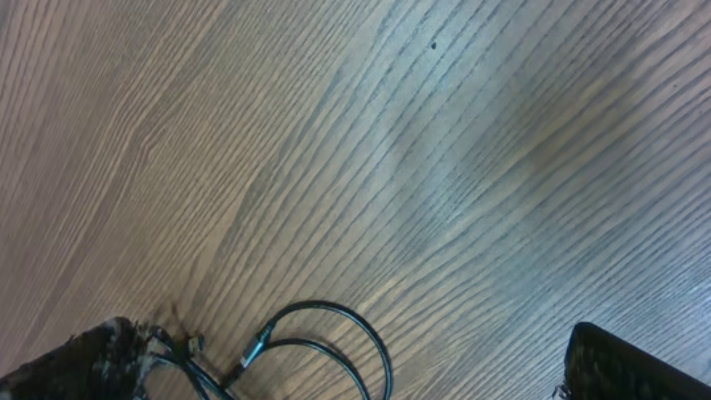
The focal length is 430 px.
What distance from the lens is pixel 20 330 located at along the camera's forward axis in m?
0.444

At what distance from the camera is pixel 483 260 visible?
0.283 m

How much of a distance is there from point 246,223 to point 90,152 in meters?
0.154

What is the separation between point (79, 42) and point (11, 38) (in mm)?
74

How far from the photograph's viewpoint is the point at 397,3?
0.258 metres

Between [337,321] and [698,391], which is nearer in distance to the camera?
[698,391]

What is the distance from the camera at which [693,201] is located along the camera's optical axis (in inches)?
9.40

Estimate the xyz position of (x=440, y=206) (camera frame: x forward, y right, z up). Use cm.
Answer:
(28.2, 5.6, -0.4)

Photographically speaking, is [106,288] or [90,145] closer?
[90,145]

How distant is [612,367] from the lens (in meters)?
0.078

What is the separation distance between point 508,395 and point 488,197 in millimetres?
144

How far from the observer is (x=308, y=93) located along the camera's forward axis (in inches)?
11.37

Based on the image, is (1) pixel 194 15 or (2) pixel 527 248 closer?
(2) pixel 527 248

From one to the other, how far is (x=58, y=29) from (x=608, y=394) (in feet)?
1.380

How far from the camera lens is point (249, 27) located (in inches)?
11.40

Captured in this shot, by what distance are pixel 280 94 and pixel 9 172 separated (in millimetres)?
288

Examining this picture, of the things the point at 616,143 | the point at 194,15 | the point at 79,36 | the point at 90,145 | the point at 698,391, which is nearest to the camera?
the point at 698,391

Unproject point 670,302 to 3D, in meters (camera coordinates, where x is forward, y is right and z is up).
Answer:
(0.256, 0.190, -0.062)

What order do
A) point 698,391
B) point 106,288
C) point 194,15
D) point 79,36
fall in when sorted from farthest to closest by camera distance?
point 106,288 > point 79,36 > point 194,15 > point 698,391

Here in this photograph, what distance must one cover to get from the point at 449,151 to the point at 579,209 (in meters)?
0.085

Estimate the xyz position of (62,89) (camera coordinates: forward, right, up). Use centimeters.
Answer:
(35.1, -24.2, 9.2)

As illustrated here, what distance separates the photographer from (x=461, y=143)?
268 millimetres

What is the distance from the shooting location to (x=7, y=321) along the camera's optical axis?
17.61 inches
